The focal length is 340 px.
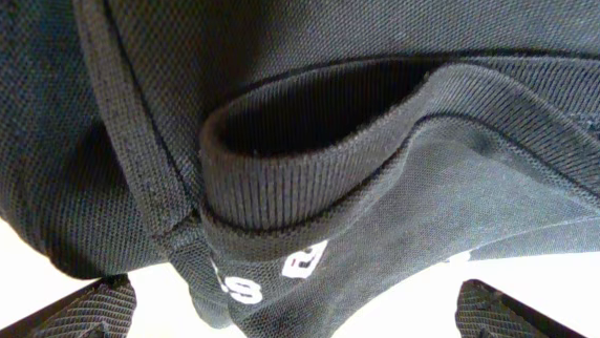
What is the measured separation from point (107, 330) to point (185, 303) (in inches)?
4.28

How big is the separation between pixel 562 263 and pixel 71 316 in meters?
0.24

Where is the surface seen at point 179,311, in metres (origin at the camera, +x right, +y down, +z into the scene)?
(-0.067, 0.079, 0.189)

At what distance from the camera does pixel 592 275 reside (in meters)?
0.21

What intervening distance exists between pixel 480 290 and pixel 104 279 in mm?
95

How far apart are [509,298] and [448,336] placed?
0.20 m

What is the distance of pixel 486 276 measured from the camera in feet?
0.66

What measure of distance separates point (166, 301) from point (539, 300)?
0.780 ft

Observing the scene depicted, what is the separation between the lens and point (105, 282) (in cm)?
8.3

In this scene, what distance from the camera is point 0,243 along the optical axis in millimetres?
141

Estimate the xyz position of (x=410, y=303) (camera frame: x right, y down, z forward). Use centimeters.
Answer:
(6.9, 8.4, 21.1)

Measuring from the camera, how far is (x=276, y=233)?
71mm

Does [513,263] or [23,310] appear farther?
[513,263]

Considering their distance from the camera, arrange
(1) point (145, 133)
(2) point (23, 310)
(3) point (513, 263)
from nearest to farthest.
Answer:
(1) point (145, 133), (2) point (23, 310), (3) point (513, 263)

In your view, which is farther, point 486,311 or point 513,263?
point 513,263

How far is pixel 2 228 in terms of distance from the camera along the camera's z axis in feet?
0.45

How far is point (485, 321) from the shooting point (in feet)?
0.27

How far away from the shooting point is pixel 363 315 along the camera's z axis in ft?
0.70

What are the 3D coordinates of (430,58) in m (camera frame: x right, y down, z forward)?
(0.028, -0.024, 0.073)

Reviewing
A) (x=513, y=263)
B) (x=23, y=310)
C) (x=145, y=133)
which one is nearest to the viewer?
(x=145, y=133)

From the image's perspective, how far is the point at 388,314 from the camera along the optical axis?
0.22 meters

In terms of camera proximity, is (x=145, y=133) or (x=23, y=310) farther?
(x=23, y=310)
